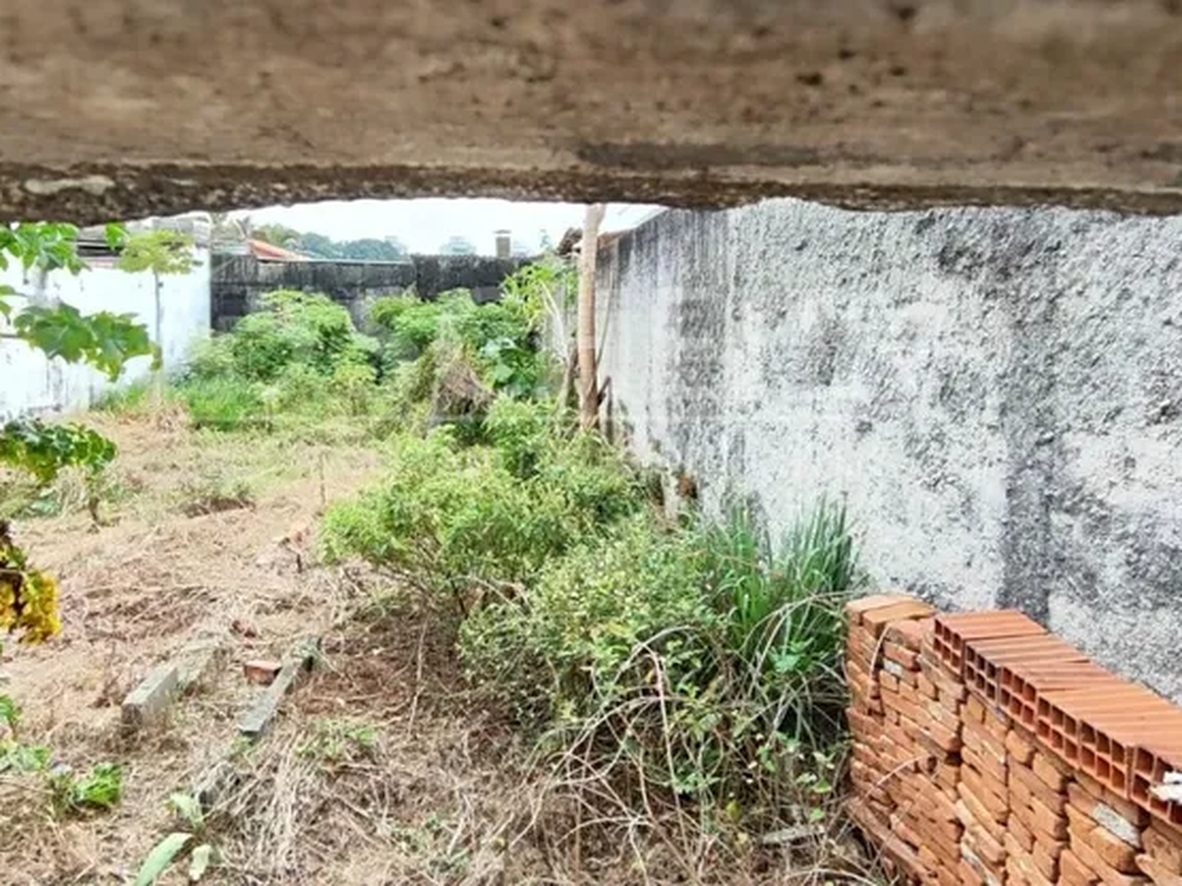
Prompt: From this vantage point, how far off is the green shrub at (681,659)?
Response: 3.87 m

